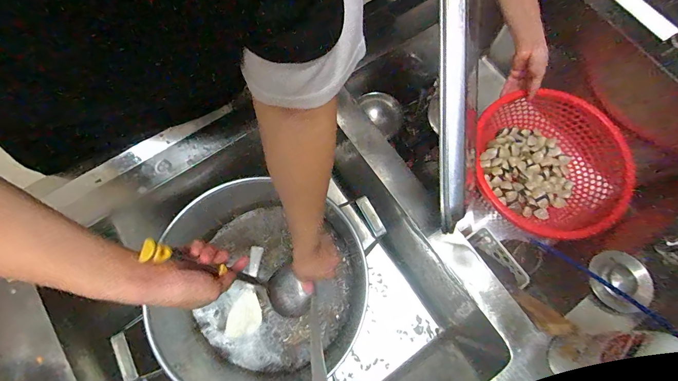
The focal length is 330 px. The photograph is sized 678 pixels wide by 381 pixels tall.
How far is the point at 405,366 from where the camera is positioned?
708 mm

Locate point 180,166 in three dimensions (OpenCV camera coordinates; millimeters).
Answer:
(-257, -39, 533)

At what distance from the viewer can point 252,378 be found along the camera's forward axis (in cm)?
67.0

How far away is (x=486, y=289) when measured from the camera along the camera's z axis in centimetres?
47.9

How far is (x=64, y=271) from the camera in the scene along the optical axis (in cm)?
29.1

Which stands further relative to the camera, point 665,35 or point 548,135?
point 548,135

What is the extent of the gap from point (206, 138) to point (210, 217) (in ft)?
0.89

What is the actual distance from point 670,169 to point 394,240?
64.3 cm

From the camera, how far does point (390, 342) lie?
71.5 centimetres

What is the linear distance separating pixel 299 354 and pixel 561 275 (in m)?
0.57

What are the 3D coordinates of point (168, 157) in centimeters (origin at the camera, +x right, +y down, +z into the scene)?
(-27.5, -5.3, 53.0)

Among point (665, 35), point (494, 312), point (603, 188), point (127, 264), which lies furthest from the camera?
point (603, 188)

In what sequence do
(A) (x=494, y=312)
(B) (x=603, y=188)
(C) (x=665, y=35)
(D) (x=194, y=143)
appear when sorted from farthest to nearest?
(B) (x=603, y=188) → (C) (x=665, y=35) → (D) (x=194, y=143) → (A) (x=494, y=312)

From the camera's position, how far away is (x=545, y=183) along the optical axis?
80.6 centimetres

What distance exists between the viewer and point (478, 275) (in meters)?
0.49

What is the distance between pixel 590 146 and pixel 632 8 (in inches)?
11.31

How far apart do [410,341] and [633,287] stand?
16.04 inches

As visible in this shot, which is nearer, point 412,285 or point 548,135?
point 412,285

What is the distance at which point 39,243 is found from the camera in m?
0.28

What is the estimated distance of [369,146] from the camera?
54.0 centimetres

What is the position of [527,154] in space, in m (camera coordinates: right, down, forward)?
(0.467, -0.090, 0.815)

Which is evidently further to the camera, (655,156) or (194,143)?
(655,156)

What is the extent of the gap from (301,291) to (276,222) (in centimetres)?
20.5
